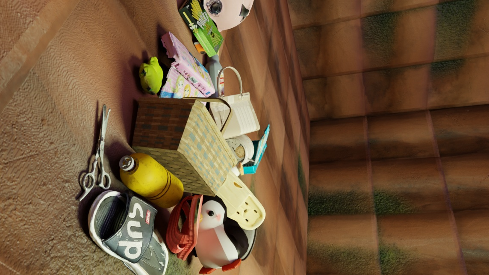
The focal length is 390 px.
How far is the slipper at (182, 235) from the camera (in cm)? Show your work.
Edges: (193, 195), (182, 260)
Physical span across the view ≈ 13.5 cm
Span in the image = √((193 − 182)² + (260 − 195)²) = 66 px
Depth = focal length × physical span / span in the image = 390 × 13.5 / 66 = 79.8 cm
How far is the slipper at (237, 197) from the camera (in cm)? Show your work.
Edges: (222, 184), (259, 226)
Physical span across the view ≈ 14.8 cm
Span in the image = √((259 − 222)² + (226 − 184)²) = 56 px
Depth = focal length × physical span / span in the image = 390 × 14.8 / 56 = 103.1 cm
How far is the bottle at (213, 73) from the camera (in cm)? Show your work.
Edges: (212, 56), (217, 97)
Physical span across the view ≈ 12.1 cm
Span in the image = √((217 − 212)² + (97 − 56)²) = 41 px
Depth = focal length × physical span / span in the image = 390 × 12.1 / 41 = 115.1 cm
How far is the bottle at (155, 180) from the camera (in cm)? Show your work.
Edges: (119, 159), (179, 201)
Physical span across the view ≈ 13.7 cm
Span in the image = √((179 − 119)² + (201 − 159)²) = 73 px
Depth = focal length × physical span / span in the image = 390 × 13.7 / 73 = 73.2 cm
